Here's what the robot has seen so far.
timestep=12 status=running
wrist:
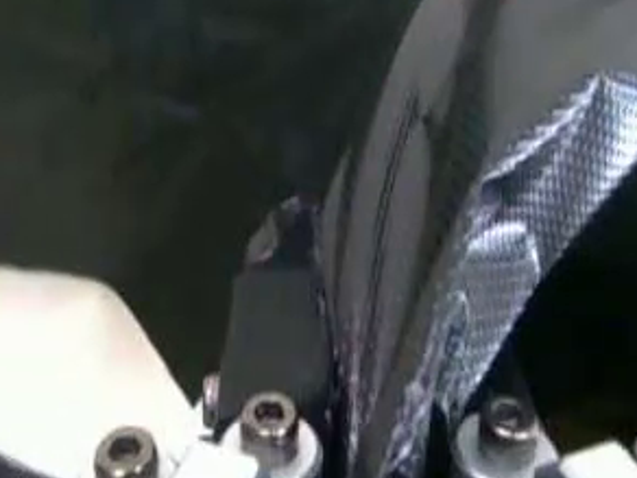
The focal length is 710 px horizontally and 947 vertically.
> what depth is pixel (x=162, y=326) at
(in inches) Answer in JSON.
{"estimate_in": 15.9}
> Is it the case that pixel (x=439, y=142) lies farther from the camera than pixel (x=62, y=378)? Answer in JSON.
{"estimate": false}
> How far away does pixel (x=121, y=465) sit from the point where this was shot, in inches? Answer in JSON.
{"estimate_in": 3.5}
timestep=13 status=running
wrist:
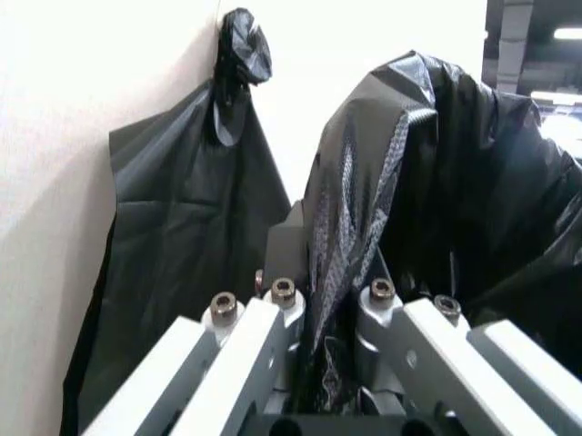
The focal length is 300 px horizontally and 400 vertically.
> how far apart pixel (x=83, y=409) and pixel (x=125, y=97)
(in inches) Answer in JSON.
{"estimate_in": 8.1}
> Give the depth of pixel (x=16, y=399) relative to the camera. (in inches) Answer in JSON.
{"estimate_in": 10.0}
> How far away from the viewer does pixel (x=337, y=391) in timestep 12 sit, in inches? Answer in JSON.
{"estimate_in": 4.1}
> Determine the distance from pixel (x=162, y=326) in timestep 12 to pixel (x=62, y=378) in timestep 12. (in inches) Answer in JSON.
{"estimate_in": 4.4}
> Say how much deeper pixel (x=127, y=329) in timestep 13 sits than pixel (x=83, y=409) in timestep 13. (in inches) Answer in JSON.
{"estimate_in": 1.5}
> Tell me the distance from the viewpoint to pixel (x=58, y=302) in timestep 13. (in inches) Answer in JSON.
{"estimate_in": 10.5}
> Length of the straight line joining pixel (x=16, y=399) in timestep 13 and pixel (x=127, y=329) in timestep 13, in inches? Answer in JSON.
{"estimate_in": 3.7}
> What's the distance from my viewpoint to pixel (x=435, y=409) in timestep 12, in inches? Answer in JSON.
{"estimate_in": 3.7}
